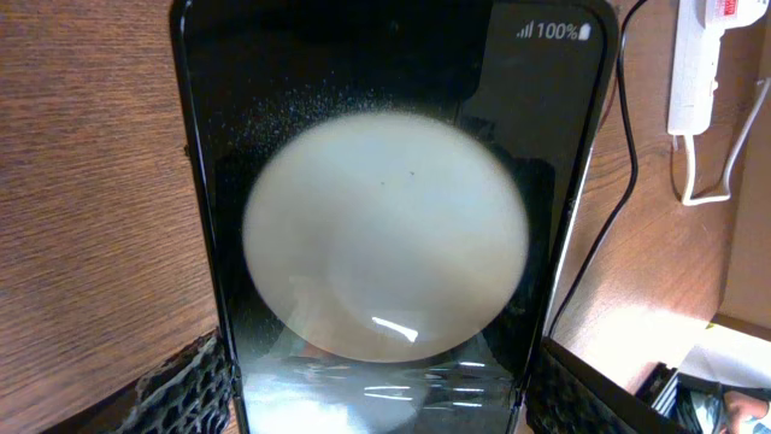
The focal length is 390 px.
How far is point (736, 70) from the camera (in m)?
0.572
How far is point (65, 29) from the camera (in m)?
0.113
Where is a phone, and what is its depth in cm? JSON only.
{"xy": [490, 68], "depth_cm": 6.5}
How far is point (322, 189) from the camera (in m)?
0.074
